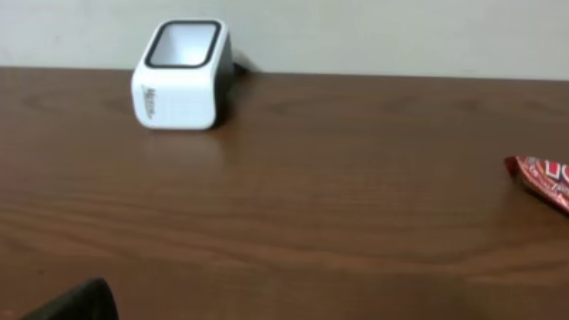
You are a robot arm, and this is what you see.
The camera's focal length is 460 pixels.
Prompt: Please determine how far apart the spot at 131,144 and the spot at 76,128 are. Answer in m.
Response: 0.081 m or so.

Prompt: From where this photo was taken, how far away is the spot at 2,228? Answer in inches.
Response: It's roughly 15.6 in from the lens.

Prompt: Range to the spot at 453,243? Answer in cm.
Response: 33.6 cm.

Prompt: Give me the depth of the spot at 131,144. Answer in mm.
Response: Close to 493 mm.

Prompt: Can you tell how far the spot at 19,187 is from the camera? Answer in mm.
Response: Around 443 mm.

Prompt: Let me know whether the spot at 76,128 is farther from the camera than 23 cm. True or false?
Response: true

